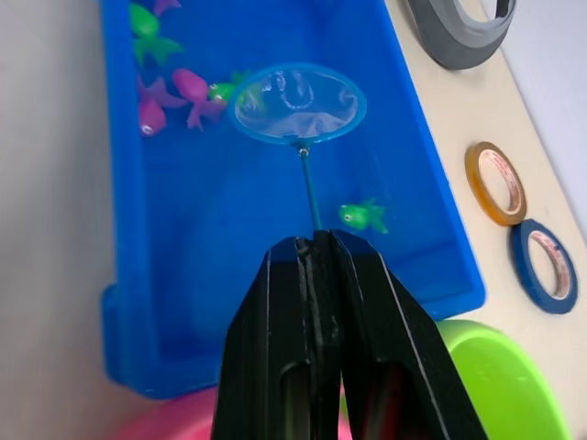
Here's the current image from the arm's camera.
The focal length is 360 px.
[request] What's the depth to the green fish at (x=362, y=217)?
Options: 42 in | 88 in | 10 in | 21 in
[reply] 10 in
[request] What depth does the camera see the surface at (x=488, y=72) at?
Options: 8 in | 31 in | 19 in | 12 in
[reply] 19 in
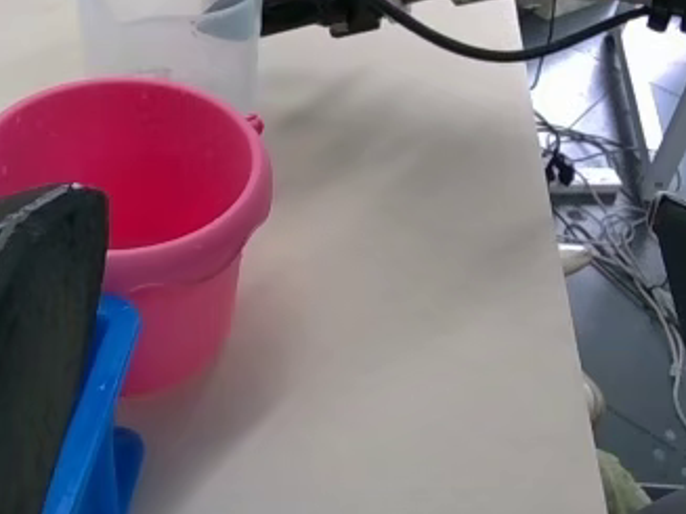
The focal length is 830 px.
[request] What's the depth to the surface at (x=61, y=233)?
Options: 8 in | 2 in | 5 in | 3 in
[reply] 3 in
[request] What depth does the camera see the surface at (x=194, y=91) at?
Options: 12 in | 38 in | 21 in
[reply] 12 in
